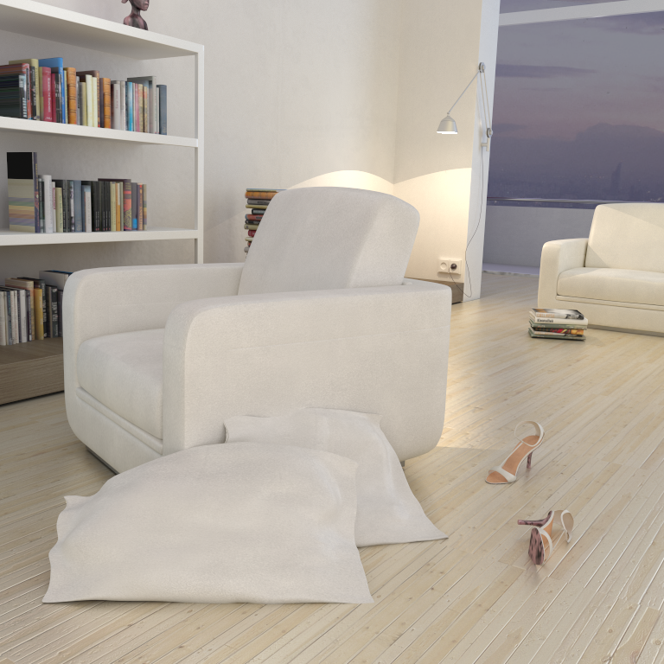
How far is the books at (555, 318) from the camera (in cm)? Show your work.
Endpoints: (529, 317), (587, 319)
Real span ≈ 36.6 cm
Span in the image = √((587 - 529)² + (319 - 317)²) = 58 px
Focal length ≈ 770 px
Depth = focal length × real span / span in the image = 770 × 36.6 / 58 = 485.9 cm
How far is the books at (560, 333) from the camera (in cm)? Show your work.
Endpoints: (528, 332), (584, 335)
Real span ≈ 35.7 cm
Span in the image = √((584 - 528)² + (335 - 332)²) = 56 px
Depth = focal length × real span / span in the image = 770 × 35.7 / 56 = 490.9 cm
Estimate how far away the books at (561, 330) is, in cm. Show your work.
Endpoints: (529, 330), (584, 331)
Real span ≈ 34.9 cm
Span in the image = √((584 - 529)² + (331 - 330)²) = 55 px
Depth = focal length × real span / span in the image = 770 × 34.9 / 55 = 488.6 cm
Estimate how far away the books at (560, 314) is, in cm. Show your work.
Endpoints: (530, 312), (583, 315)
Real span ≈ 33.6 cm
Span in the image = √((583 - 530)² + (315 - 312)²) = 53 px
Depth = focal length × real span / span in the image = 770 × 33.6 / 53 = 488.2 cm
